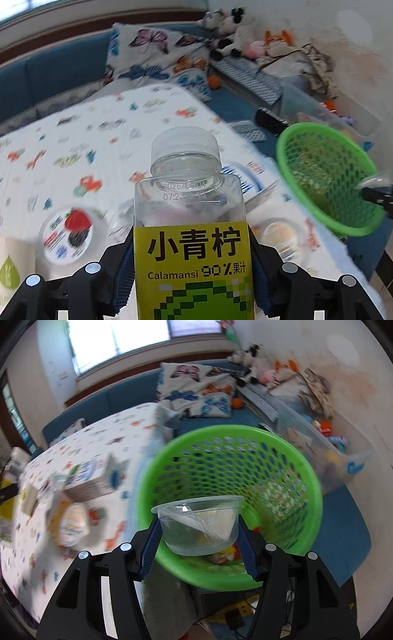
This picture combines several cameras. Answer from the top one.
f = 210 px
Input: Checking: how far is the basket near column 328, row 177 from the sealed small cup near column 280, row 236? I need it in cm. Reply in plain English.
Output: That's roughly 36.8 cm.
Input: Not the pixel distance, the real one: how far is the empty juice bottle near column 194, row 250 from the yogurt tub near column 71, row 233? I need it in cm. Reply in plain English.
Output: Best guess: 19.3 cm.
Input: which is deeper the spot at pixel column 69, row 120 or the basket near column 328, row 177
Reply in plain English.
Output: The basket near column 328, row 177, it's more distant.
Input: Estimate depth: the yogurt tub near column 71, row 233. I need it in cm. Reply in plain English.
Output: Its depth is about 20.3 cm.
Input: Does the gap between the lens and the spot at pixel column 281, row 30 exceed 200 cm? Yes or no?
Output: no
Input: Quick one: the sealed small cup near column 280, row 236 or the empty juice bottle near column 194, row 250, which is farther out from the camera? Reply in plain English.
Output: The sealed small cup is farther.
